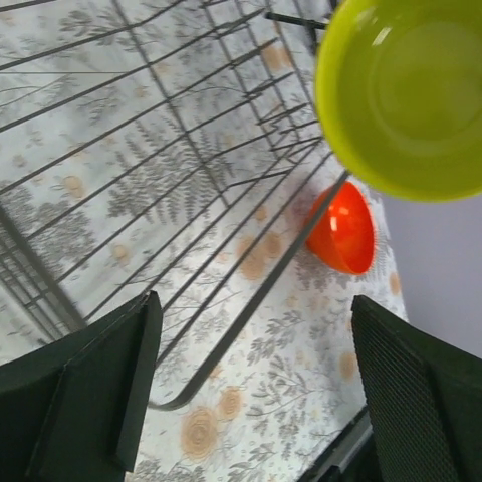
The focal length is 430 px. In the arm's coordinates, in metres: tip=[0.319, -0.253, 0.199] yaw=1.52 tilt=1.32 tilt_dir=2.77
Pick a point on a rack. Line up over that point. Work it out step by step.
Rack: at (217, 146)
Spot straight below the gripper: (18, 332)
Gap right in the image ≈ 0.157 m
Gap up in the image ≈ 0.194 m
Image right, in the arm's axes = (cos(yaw), sin(yaw)) = (cos(1.52), sin(1.52)) = (0.051, 0.999)
Image up, in the arm's axes = (-sin(yaw), cos(yaw)) = (-0.999, 0.051)
Move = gap right × image right + gap up × image up = 0.157 × (0.051, 0.999) + 0.194 × (-0.999, 0.051) = (-0.186, 0.167) m
Goal = tip + move = (0.319, -0.253) + (-0.186, 0.167) = (0.133, -0.086) m
Distance to move = √((-0.186)² + 0.167²) = 0.250 m
Lined up already (within 0.02 m)? 0.250 ≥ 0.02, so no
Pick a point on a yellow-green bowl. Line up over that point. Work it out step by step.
Yellow-green bowl: at (436, 131)
Spot straight below the gripper: (18, 332)
Gap right in the image ≈ 0.097 m
Gap up in the image ≈ 0.097 m
Image right, in the arm's axes = (cos(yaw), sin(yaw)) = (cos(1.52), sin(1.52)) = (0.051, 0.999)
Image up, in the arm's axes = (-sin(yaw), cos(yaw)) = (-0.999, 0.051)
Move = gap right × image right + gap up × image up = 0.097 × (0.051, 0.999) + 0.097 × (-0.999, 0.051) = (-0.092, 0.102) m
Goal = tip + move = (0.319, -0.253) + (-0.092, 0.102) = (0.227, -0.151) m
Distance to move = √((-0.092)² + 0.102²) = 0.137 m
Lined up already (within 0.02 m)? 0.137 ≥ 0.02, so no
